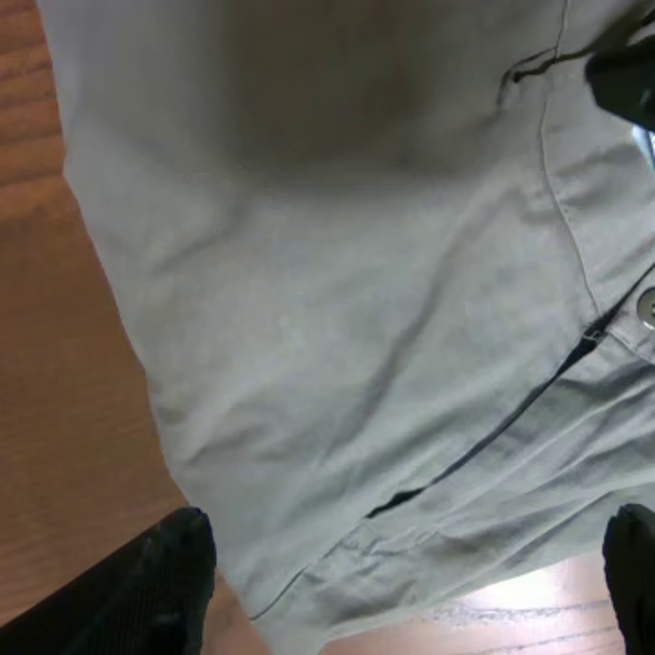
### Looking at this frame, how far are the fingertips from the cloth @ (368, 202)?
117 mm

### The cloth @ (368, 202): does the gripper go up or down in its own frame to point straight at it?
up

